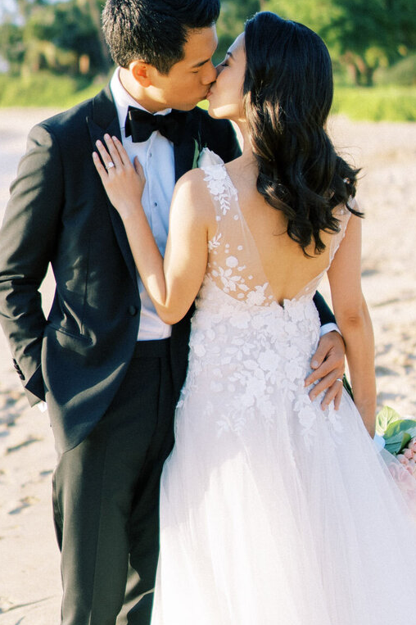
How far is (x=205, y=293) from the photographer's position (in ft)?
7.99

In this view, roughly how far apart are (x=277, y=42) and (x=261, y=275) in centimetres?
53

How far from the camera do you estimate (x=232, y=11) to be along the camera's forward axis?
46.8 m

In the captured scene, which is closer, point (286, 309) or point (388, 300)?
point (286, 309)

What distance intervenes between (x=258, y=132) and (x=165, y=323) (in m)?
0.53

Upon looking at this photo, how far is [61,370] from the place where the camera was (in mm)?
2429

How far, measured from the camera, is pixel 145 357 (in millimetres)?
2483

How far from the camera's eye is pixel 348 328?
8.50 ft

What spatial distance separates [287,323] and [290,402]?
7.4 inches

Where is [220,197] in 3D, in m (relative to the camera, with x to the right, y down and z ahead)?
(0.03, -0.26, 2.31)

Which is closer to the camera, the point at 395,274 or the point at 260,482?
the point at 260,482

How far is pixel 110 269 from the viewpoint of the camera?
2.45 m

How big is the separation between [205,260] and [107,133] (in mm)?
420

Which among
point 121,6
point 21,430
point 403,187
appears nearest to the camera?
point 121,6

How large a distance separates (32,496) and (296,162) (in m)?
2.71

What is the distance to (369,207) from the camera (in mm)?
13207

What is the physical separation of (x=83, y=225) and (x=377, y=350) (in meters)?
4.35

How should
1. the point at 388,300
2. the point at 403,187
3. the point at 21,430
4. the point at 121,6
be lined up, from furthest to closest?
1. the point at 403,187
2. the point at 388,300
3. the point at 21,430
4. the point at 121,6

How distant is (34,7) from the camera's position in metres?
63.3

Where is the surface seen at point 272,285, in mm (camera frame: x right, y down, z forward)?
(150, -65, 2425)

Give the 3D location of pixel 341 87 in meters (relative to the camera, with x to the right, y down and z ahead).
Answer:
(4.53, -7.67, 34.83)

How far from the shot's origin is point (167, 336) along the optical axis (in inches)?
98.6

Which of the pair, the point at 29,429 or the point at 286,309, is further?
the point at 29,429
